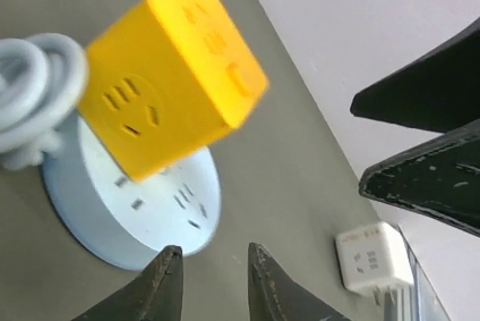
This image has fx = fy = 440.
If the robot picked up the white adapter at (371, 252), it would carry it to the yellow cube at (178, 79) by moving it to the left in the frame.
In the camera's frame, moving the white corded plug at (5, 96) to where the yellow cube at (178, 79) is takes 0.062m right, 0.009m up and 0.011m forward.
the depth move for the white corded plug to reach the white adapter, relative to the camera, is farther
Toward the white adapter, the white corded plug must move in the image in this vertical direction: down.
